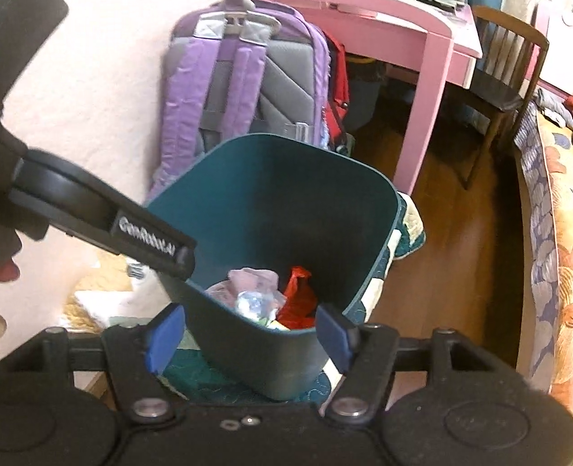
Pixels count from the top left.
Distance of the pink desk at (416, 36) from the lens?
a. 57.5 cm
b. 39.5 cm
a
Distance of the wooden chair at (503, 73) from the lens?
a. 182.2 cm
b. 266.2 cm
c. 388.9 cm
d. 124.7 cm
d
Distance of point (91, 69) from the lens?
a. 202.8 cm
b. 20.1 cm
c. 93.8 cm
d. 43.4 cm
d
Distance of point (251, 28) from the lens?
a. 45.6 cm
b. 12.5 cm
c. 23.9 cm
a
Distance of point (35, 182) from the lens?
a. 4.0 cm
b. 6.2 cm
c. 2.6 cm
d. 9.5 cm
d
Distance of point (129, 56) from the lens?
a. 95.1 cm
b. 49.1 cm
b
